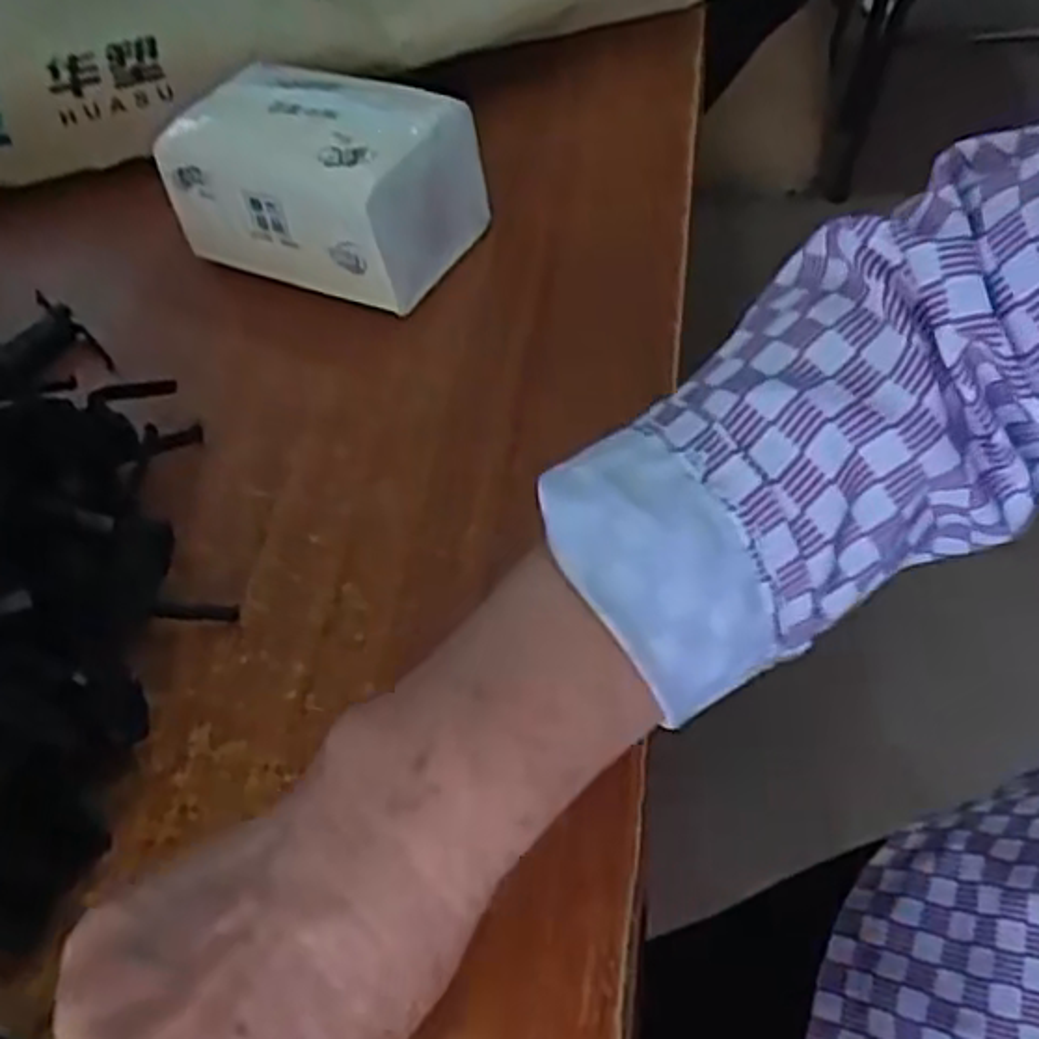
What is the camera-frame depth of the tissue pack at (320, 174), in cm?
53.7
